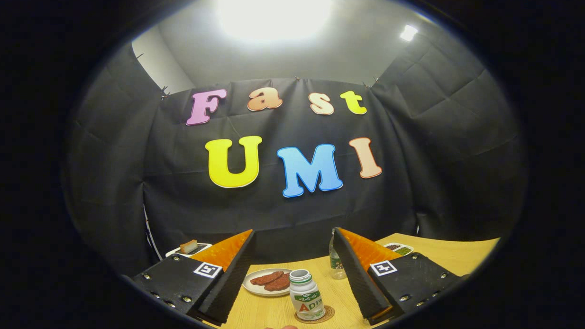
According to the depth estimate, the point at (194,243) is 39.7 centimeters from the camera.
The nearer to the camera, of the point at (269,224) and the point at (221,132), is the point at (269,224).
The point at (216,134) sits 80.3 centimeters from the camera.
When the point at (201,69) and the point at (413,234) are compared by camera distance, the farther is the point at (201,69).
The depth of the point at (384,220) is 77.8 centimeters.
